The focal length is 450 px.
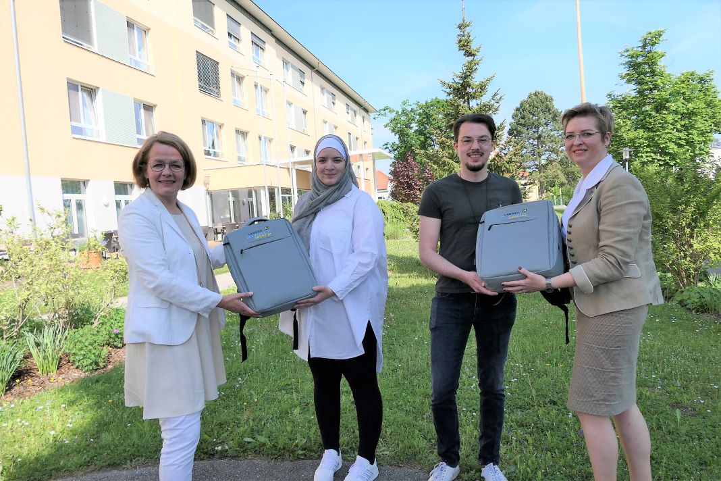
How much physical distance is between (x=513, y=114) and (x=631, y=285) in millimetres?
76943

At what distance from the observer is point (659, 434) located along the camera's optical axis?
322cm

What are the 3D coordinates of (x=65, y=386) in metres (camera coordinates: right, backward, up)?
(-3.00, -4.55, -1.48)

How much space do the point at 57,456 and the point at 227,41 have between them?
79.1 ft

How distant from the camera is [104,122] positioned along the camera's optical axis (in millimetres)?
15766

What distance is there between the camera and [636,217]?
202 centimetres

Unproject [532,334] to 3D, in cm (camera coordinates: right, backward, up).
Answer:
(220, -573, -121)

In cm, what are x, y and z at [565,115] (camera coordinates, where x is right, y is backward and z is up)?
(107, -232, 65)

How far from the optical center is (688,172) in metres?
7.08

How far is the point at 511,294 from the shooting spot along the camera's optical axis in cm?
269

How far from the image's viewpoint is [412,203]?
46.1 feet

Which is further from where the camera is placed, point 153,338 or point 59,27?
point 59,27

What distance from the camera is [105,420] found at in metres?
3.71

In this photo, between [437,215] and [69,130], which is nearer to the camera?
[437,215]

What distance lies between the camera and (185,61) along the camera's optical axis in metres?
19.8

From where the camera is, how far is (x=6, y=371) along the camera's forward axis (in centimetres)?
436

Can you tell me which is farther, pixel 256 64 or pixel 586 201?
pixel 256 64

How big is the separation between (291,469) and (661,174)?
24.6 ft

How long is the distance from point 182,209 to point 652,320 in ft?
21.1

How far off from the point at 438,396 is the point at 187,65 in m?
21.0

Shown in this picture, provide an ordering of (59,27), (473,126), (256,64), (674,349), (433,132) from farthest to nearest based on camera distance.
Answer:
1. (256,64)
2. (59,27)
3. (433,132)
4. (674,349)
5. (473,126)

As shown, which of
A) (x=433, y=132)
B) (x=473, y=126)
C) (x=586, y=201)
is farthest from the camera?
(x=433, y=132)

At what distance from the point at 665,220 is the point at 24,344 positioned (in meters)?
8.97
